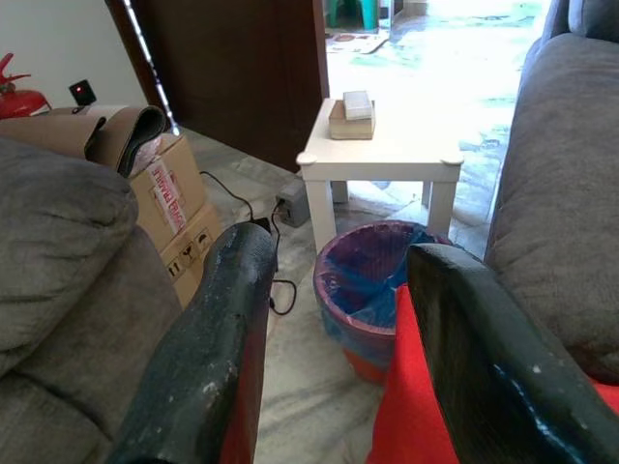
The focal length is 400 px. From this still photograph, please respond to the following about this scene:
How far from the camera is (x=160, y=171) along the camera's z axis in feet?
2.73

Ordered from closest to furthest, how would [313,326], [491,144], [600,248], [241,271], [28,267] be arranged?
[241,271] → [600,248] → [28,267] → [313,326] → [491,144]

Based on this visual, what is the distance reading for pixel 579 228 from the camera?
0.33 meters

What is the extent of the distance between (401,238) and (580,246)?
49.5cm

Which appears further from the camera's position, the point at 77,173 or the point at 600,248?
the point at 77,173

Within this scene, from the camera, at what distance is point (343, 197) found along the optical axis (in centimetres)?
128.1

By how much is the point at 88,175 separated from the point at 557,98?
2.086ft

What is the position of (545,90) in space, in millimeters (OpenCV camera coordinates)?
(342, -206, 568)

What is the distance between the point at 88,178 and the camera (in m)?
0.50

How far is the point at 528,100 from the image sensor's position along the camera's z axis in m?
0.57

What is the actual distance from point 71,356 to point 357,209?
91.1 centimetres

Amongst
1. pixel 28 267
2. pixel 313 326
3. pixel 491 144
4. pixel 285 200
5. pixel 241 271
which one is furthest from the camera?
pixel 491 144

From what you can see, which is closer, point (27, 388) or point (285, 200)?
point (27, 388)

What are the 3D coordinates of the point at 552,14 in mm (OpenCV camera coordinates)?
(484, -433, 776)

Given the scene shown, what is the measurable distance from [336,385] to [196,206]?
0.53 meters

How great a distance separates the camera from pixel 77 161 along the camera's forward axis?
535 mm

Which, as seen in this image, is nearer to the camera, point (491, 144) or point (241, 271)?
point (241, 271)

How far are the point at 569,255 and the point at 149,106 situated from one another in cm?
68.1

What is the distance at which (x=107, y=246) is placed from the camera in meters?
0.49

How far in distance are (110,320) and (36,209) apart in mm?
196

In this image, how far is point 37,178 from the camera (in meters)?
0.48

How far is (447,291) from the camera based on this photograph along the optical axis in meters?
0.08

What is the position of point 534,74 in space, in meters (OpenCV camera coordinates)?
(0.369, -0.258, 0.642)
